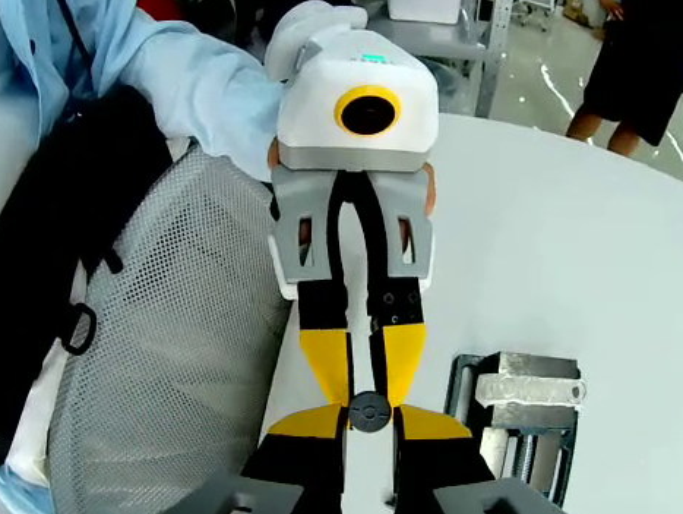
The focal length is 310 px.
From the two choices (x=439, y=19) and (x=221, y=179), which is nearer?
(x=221, y=179)

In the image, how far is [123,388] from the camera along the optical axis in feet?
0.649

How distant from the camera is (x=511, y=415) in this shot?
7.35 inches

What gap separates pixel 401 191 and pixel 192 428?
0.293 m

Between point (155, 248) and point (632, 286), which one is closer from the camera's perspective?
point (155, 248)

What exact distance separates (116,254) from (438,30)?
1.044m

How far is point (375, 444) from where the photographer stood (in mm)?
228

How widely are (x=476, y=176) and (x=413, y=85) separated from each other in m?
0.300

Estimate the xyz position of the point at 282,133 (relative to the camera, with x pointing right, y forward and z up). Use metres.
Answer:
(-0.027, 0.129, 0.055)

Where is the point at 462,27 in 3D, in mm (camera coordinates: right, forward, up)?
(390, 774, 784)

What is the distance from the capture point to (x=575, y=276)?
0.277 metres

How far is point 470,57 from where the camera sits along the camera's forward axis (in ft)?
2.305

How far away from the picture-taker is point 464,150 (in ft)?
1.287

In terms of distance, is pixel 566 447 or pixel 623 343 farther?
pixel 623 343

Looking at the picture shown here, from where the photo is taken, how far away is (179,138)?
22.4cm

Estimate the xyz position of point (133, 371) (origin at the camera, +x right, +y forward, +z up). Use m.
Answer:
(-0.182, 0.210, -0.097)

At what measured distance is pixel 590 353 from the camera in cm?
23.2

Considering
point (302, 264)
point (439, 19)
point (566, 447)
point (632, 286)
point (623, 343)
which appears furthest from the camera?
point (439, 19)

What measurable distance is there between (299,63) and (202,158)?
0.545ft

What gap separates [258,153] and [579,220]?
384 mm

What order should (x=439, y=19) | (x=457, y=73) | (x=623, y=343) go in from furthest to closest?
(x=457, y=73) > (x=439, y=19) > (x=623, y=343)

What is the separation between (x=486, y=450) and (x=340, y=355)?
0.170 metres

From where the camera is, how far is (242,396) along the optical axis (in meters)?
0.286
